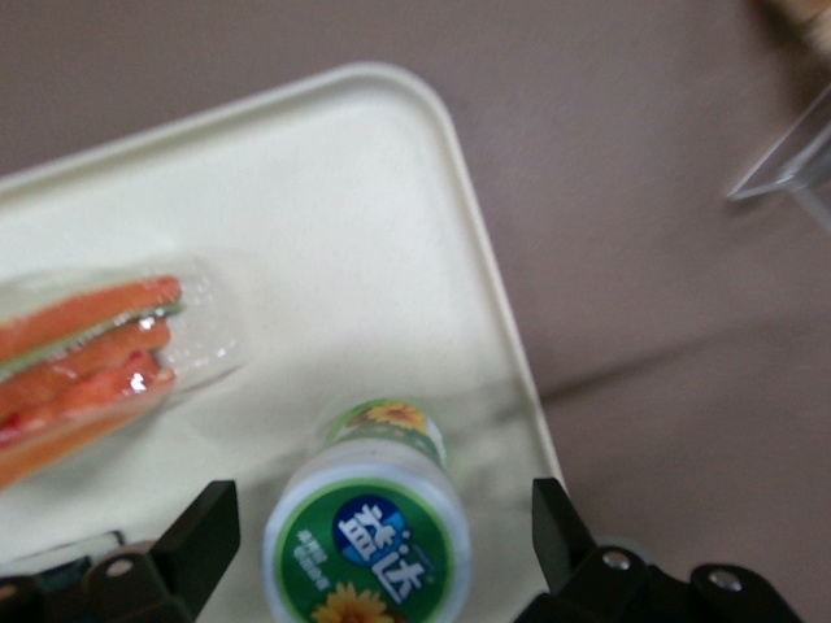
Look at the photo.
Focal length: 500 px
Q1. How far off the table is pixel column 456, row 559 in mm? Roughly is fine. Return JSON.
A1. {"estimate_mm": 89}

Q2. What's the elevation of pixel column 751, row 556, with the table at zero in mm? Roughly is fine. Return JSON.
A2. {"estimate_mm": 0}

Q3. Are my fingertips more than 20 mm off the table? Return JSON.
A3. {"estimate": true}

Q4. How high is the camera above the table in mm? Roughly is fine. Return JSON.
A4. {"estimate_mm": 210}

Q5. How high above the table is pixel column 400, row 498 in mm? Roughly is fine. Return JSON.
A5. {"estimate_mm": 90}

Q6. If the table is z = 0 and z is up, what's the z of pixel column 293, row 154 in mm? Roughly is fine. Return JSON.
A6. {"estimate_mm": 0}

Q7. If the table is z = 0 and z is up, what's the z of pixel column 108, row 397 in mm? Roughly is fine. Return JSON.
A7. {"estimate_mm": 42}

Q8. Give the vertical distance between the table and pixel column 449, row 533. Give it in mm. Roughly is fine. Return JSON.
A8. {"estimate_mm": 89}

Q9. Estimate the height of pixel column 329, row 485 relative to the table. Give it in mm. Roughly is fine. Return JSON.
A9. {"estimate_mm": 90}

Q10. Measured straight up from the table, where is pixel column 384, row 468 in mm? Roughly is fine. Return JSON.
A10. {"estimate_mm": 88}

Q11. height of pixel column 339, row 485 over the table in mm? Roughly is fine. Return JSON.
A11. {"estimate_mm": 90}

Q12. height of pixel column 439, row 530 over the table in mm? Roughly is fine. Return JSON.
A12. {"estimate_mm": 90}

